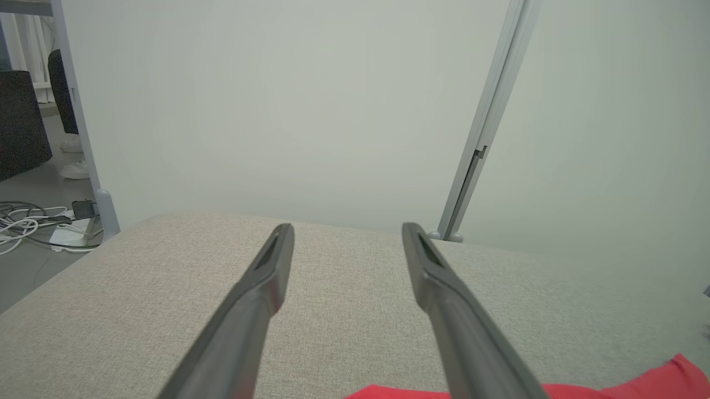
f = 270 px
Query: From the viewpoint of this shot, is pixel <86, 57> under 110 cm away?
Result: yep
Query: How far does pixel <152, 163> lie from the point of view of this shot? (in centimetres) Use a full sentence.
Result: Looking through the camera, pixel <152, 163> is about 69.8 cm away.
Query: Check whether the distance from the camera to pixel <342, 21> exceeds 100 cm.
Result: nope
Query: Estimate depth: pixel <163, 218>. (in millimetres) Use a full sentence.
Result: Looking through the camera, pixel <163, 218> is about 450 mm away.
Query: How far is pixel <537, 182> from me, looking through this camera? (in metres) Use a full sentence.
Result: Pixel <537, 182> is at a depth of 0.732 m.
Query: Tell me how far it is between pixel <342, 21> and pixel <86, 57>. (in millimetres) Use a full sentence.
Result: The 3D distance between pixel <342, 21> and pixel <86, 57> comes to 587 mm.
